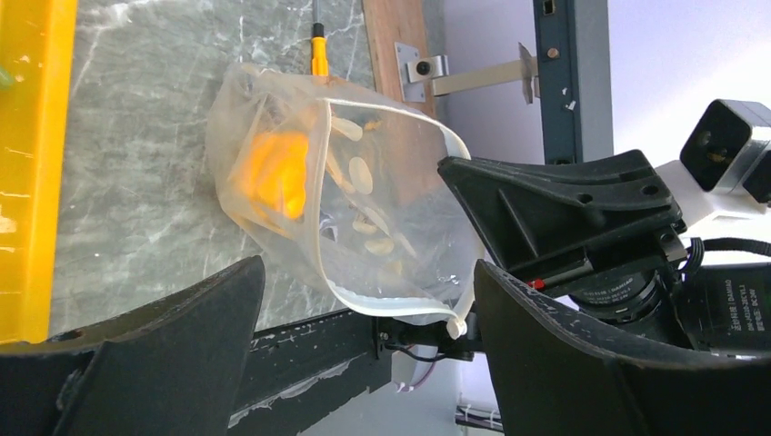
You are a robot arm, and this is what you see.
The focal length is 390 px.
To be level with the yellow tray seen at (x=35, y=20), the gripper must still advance 13.0 cm.
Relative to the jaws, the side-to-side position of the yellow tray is 18.0 cm to the left.
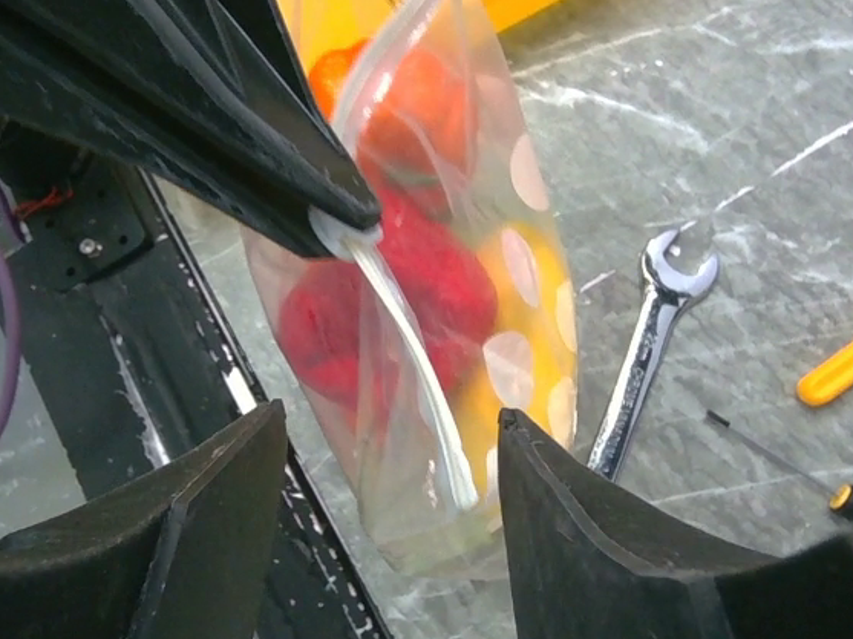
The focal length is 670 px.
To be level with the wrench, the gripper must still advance 18.3 cm.
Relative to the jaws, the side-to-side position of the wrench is 15.5 cm to the right.
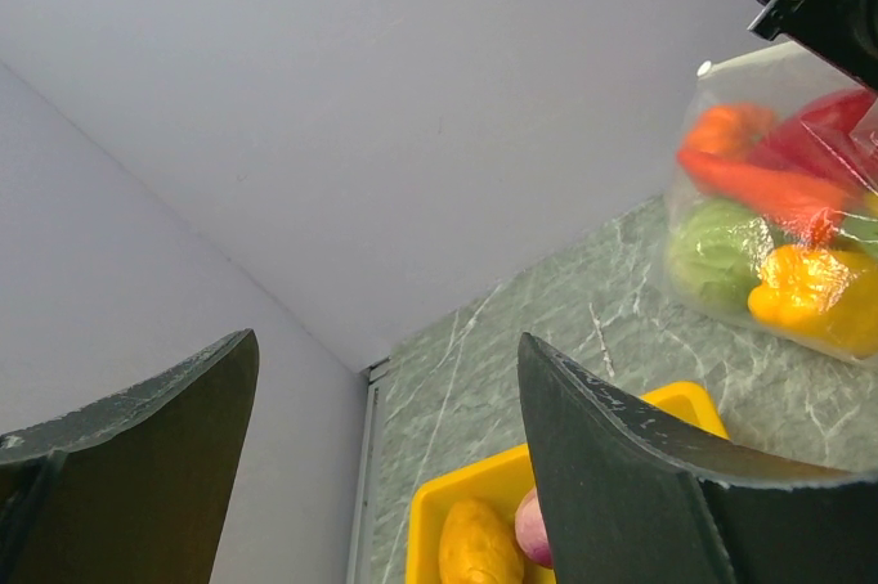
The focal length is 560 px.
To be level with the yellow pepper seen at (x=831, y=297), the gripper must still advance 13.3 cm.
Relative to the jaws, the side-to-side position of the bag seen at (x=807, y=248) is 26.7 cm to the right.
